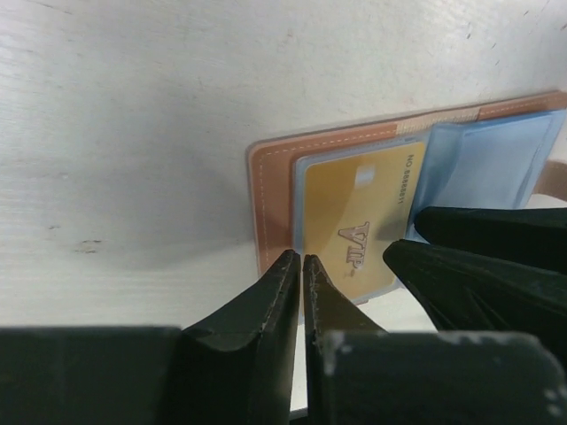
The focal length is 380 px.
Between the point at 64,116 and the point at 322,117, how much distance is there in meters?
0.080

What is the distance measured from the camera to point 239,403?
0.180 ft

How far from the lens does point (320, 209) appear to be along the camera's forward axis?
0.505 feet

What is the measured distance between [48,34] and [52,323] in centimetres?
10.3

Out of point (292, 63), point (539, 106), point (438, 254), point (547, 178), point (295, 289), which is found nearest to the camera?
point (295, 289)

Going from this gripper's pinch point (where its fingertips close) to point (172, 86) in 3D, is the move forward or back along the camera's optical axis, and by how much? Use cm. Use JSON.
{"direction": "back", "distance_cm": 3.4}

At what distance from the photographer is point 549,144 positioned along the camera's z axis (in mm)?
181

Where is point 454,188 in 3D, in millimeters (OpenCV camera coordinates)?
(80, -11, 173)

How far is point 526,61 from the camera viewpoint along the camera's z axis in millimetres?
157

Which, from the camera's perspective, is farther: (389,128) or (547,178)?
(547,178)

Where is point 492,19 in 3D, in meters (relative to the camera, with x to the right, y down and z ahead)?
(0.080, -0.074, 0.140)

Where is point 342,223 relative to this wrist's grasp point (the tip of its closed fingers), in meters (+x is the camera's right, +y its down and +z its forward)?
(0.018, -0.014, 0.013)

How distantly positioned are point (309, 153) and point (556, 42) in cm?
12.2

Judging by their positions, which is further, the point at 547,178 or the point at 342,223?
the point at 547,178

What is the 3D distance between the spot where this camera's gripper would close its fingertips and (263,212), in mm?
24

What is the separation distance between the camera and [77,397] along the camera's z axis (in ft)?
0.100

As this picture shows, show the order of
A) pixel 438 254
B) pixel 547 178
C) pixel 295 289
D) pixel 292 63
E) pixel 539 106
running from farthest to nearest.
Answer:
pixel 547 178 > pixel 539 106 > pixel 438 254 > pixel 292 63 > pixel 295 289

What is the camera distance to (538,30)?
15.0 centimetres

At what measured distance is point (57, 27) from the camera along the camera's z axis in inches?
3.89

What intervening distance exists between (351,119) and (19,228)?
0.381 feet

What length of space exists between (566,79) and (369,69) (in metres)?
0.112

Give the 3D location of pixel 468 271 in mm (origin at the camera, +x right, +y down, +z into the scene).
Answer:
(68, 22, 135)

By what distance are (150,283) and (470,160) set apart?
146mm

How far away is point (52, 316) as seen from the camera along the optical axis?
147mm

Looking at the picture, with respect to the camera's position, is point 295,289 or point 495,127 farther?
point 495,127

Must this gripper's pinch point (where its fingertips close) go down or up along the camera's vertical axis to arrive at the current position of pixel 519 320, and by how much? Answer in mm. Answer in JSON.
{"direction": "down", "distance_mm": 18}

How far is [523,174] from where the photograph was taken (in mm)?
185
